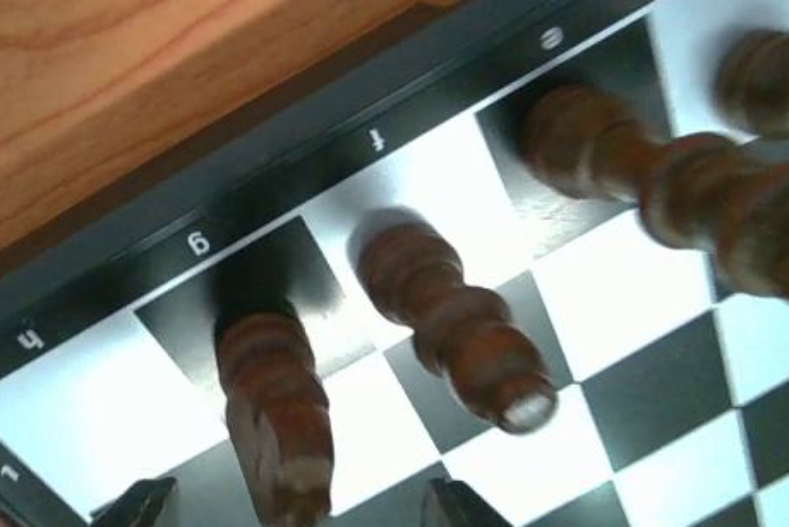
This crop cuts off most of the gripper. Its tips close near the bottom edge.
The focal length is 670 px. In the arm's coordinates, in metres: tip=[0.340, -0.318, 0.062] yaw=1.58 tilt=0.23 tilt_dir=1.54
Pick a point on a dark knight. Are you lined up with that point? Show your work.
Dark knight: pixel (273, 416)
Where the gripper would land: (265, 397)
Offset right in the picture ≈ -0.003 m
Offset up in the picture ≈ 0.016 m (as if seen from straight overhead; perspective puts the point's pixel below the landing spot)
Picture right, in the arm's axes = (cos(yaw), sin(yaw)) = (cos(1.58), sin(1.58)) = (-0.009, 1.000)
Picture up, in the arm's axes = (-sin(yaw), cos(yaw)) = (-1.000, -0.009)
Move = offset right × picture right + offset up × picture up = -0.003 × (-0.009, 1.000) + 0.016 × (-1.000, -0.009) = (-0.016, -0.003) m
Goal = tip + move = (0.340, -0.318) + (-0.016, -0.003) = (0.324, -0.321) m
Distance to move = √((-0.016)² + (-0.003)²) = 0.016 m
Lined up (within 0.02 m)? 0.016 < 0.02, so yes
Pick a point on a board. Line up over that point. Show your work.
Board: pixel (102, 316)
Where the gripper would land: (265, 397)
Offset right in the picture ≈ -0.026 m
Offset up in the picture ≈ 0.019 m
Picture right, in the arm's axes = (cos(yaw), sin(yaw)) = (cos(1.58), sin(1.58)) = (-0.009, 1.000)
Picture up, in the arm's axes = (-sin(yaw), cos(yaw)) = (-1.000, -0.009)
Move = offset right × picture right + offset up × picture up = -0.026 × (-0.009, 1.000) + 0.019 × (-1.000, -0.009) = (-0.019, -0.026) m
Goal = tip + move = (0.340, -0.318) + (-0.019, -0.026) = (0.321, -0.344) m
Distance to move = √((-0.019)² + (-0.026)²) = 0.032 m
Already lined up (within 0.02 m)? 0.032 ≥ 0.02, so no
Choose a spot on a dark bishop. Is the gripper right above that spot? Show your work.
Dark bishop: pixel (455, 332)
Where the gripper would land: (265, 397)
Offset right in the picture ≈ 0.020 m
Offset up in the picture ≈ 0.028 m
Picture right, in the arm's axes = (cos(yaw), sin(yaw)) = (cos(1.58), sin(1.58)) = (-0.009, 1.000)
Picture up, in the arm's axes = (-sin(yaw), cos(yaw)) = (-1.000, -0.009)
Move = offset right × picture right + offset up × picture up = 0.020 × (-0.009, 1.000) + 0.028 × (-1.000, -0.009) = (-0.028, 0.020) m
Goal = tip + move = (0.340, -0.318) + (-0.028, 0.020) = (0.312, -0.298) m
Distance to move = √((-0.028)² + 0.020²) = 0.034 m
Lined up (within 0.02 m)? 0.034 ≥ 0.02, so no
